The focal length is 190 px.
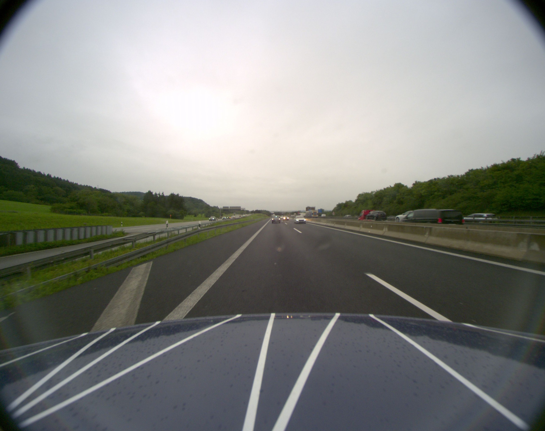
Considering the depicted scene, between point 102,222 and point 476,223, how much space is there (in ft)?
169

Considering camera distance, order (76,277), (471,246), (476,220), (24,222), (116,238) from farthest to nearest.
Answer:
(24,222) → (116,238) → (476,220) → (471,246) → (76,277)

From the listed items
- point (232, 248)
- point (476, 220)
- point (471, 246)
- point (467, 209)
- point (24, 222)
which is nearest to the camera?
point (471, 246)

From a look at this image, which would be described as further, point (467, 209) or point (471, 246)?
point (467, 209)

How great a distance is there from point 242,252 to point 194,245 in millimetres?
4553

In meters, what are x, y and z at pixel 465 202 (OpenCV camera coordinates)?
(45.27, -3.64, 45.07)

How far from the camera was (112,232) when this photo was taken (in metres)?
16.2

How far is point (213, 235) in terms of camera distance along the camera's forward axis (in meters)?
16.6

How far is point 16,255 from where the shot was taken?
8.93 metres

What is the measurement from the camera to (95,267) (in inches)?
239

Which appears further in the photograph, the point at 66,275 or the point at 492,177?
the point at 492,177

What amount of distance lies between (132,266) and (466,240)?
12.4 m

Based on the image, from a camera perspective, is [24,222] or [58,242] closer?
[58,242]

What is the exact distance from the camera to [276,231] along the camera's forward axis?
20.1 meters

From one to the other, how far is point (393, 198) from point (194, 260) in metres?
86.7

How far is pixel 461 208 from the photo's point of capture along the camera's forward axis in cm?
4484

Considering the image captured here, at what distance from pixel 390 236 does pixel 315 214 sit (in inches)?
2692

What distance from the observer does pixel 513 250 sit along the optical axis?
19.2 feet

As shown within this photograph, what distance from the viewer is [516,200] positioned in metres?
34.8

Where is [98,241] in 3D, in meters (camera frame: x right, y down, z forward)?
(-12.50, 1.71, 13.64)

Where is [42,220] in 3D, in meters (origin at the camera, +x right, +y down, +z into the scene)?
(-33.16, 0.41, 27.52)

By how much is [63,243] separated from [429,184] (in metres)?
80.9

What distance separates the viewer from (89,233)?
13730mm
